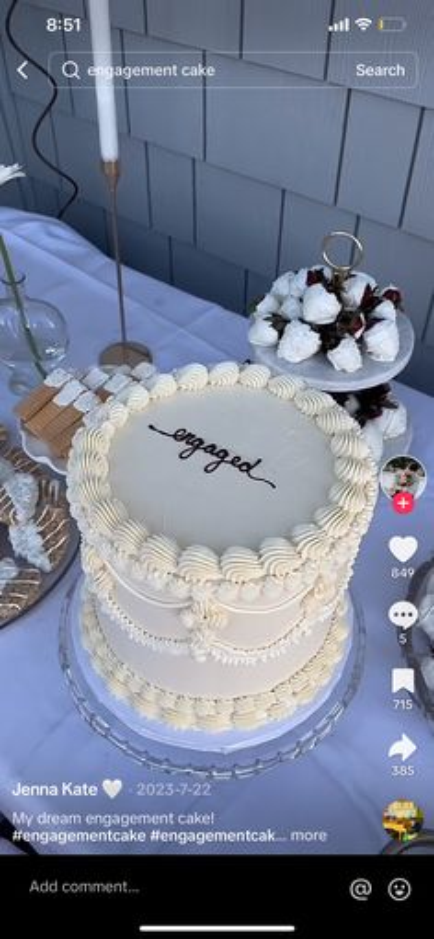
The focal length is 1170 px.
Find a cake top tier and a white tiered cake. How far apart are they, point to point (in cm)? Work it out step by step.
Cake top tier: at (219, 477), depth ≈ 85.7 cm
White tiered cake: at (219, 544), depth ≈ 83.1 cm
Gap across the image ≈ 4.7 cm
Depth gap = 85.7 - 83.1 = 2.6 cm
Straight-line distance = sqrt(gap across the image^2 + depth gap^2) = sqrt(4.7^2 + 2.6^2) = 5.4 cm
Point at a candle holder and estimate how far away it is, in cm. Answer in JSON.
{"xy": [125, 343], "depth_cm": 128.3}
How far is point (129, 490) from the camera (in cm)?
86.3
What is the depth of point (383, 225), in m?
1.361
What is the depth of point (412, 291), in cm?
140.3
